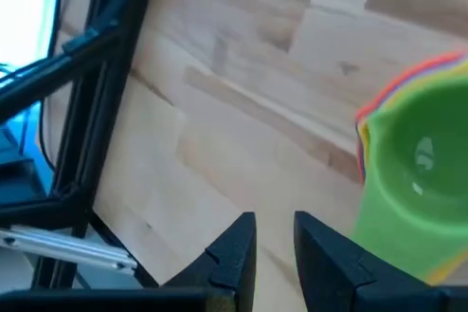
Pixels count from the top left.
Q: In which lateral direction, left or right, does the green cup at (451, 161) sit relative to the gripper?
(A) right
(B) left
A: (A) right
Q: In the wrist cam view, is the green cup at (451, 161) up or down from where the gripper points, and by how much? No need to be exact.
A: up 9 mm
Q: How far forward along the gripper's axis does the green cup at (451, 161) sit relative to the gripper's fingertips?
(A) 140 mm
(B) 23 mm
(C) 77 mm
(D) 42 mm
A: (D) 42 mm
